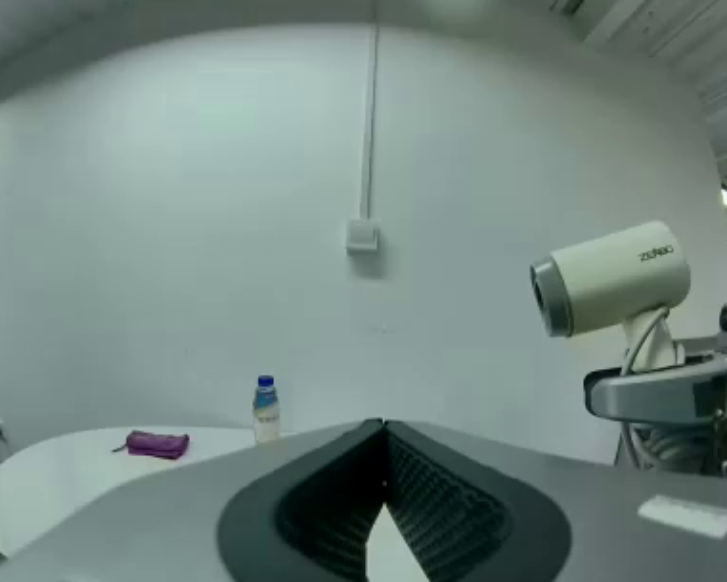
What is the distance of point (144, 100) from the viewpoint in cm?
85.8

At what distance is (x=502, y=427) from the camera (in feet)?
2.671

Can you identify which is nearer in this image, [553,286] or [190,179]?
[553,286]

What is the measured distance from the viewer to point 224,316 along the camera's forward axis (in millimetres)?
820

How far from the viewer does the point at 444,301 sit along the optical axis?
833 mm

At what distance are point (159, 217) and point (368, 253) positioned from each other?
0.696m

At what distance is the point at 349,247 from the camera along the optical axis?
797 millimetres

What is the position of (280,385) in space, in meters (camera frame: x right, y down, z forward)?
(-0.244, 0.276, 0.812)

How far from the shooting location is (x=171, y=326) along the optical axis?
2.674ft

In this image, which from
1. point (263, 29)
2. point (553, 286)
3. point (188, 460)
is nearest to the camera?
point (553, 286)

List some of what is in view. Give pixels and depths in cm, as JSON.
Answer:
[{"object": "hair dryer", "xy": [611, 276], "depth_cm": 16.1}]

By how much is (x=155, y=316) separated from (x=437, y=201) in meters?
0.955

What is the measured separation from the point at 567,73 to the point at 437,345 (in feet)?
4.252

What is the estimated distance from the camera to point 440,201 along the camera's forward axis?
2.792 feet

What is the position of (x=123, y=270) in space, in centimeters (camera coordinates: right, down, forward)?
(-80.5, -6.3, 82.2)

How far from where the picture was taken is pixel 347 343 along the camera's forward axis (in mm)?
822

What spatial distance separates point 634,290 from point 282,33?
52.67 inches

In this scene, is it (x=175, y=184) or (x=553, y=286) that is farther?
(x=175, y=184)
